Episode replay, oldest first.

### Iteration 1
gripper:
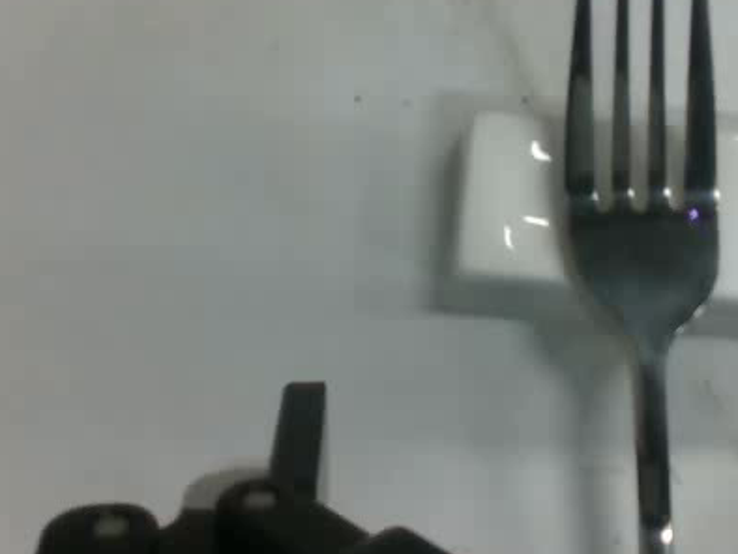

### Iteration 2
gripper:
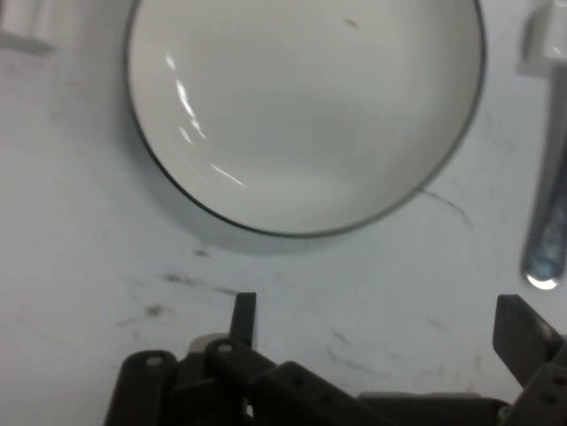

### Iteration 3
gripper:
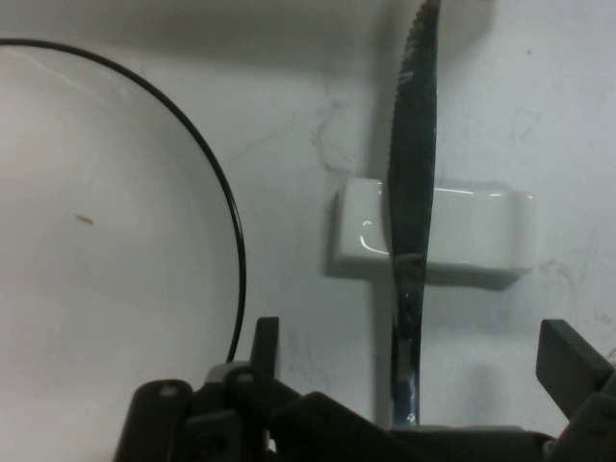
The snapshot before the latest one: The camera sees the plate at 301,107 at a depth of 0.29 metres.
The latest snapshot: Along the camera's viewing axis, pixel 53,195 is 0.23 metres out.
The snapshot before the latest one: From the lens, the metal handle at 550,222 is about 0.29 metres away.
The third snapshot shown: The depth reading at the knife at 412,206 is 0.21 metres.
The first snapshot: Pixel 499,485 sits 0.22 metres from the camera.
